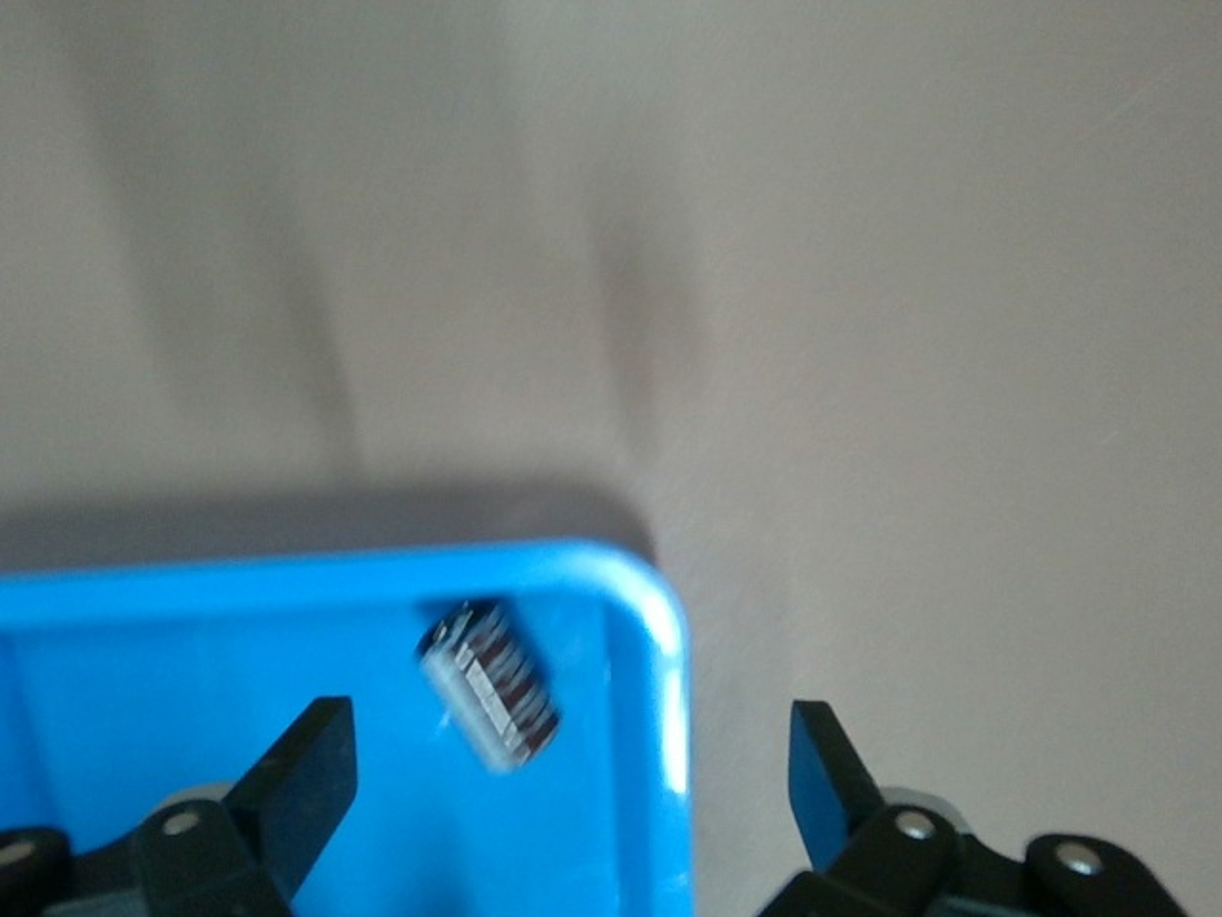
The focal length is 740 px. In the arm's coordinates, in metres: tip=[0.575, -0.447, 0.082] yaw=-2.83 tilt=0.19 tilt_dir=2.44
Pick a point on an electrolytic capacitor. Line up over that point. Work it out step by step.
Electrolytic capacitor: pixel (472, 658)
Where the gripper would land: (560, 587)
Gap right in the picture: about -0.029 m
Gap up in the picture: about -0.017 m
Picture right, in the arm's axes = (cos(yaw), sin(yaw)) = (cos(-2.83), sin(-2.83)) = (-0.952, -0.307)
Picture up, in the arm's axes = (-sin(yaw), cos(yaw)) = (0.307, -0.952)
Move = gap right * picture right + gap up * picture up = -0.029 * (-0.952, -0.307) + (-0.017) * (0.307, -0.952) = (0.022, 0.025) m
New position = tip + move = (0.575, -0.447) + (0.022, 0.025) = (0.597, -0.422) m
Distance to move = sqrt(0.022^2 + 0.025^2) = 0.033 m
Already lined up (within 0.02 m)? 0.033 >= 0.02, so no
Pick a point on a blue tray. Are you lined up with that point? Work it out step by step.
Blue tray: pixel (149, 679)
Where the gripper would land: (560, 587)
Gap right in the picture: about -0.137 m
Gap up in the picture: about -0.024 m
Picture right, in the arm's axes = (cos(yaw), sin(yaw)) = (cos(-2.83), sin(-2.83)) = (-0.952, -0.307)
Picture up, in the arm's axes = (-sin(yaw), cos(yaw)) = (0.307, -0.952)
Move = gap right * picture right + gap up * picture up = -0.137 * (-0.952, -0.307) + (-0.024) * (0.307, -0.952) = (0.123, 0.065) m
New position = tip + move = (0.575, -0.447) + (0.123, 0.065) = (0.698, -0.382) m
Distance to move = sqrt(0.123^2 + 0.065^2) = 0.139 m
Lined up (within 0.02 m)? 0.139 >= 0.02, so no
